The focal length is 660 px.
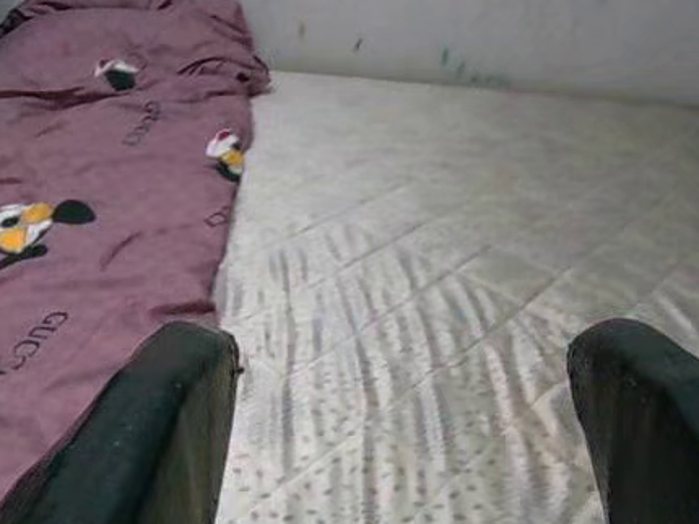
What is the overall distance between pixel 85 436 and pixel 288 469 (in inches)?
20.12

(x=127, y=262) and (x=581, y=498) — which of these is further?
(x=127, y=262)

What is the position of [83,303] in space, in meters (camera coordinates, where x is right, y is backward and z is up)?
(-0.271, -0.676, -0.043)

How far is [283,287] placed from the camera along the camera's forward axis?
0.766 meters

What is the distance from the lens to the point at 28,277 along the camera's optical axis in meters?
0.710

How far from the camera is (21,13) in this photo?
1254 mm

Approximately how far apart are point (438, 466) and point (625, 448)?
0.509 meters

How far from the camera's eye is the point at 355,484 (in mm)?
545

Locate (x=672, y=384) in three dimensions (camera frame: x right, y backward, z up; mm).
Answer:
(37, -75, -14)

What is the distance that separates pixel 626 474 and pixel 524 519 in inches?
19.40

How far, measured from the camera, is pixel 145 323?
650mm

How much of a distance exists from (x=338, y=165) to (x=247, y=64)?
32.1 cm

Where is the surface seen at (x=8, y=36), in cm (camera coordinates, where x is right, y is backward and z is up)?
(-59.3, -118.4, 39.1)

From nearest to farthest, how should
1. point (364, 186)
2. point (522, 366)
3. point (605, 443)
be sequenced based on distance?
point (605, 443)
point (522, 366)
point (364, 186)

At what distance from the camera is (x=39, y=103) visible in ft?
3.395

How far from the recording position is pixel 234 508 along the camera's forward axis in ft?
1.684

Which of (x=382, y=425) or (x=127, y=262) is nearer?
(x=382, y=425)

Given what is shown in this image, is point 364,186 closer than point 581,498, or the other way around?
point 581,498

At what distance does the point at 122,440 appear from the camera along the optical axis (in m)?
0.064

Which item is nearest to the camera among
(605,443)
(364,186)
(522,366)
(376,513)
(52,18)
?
(605,443)

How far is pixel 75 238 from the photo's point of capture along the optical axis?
2.538 feet

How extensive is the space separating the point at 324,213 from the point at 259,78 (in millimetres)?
438

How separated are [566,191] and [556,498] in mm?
623
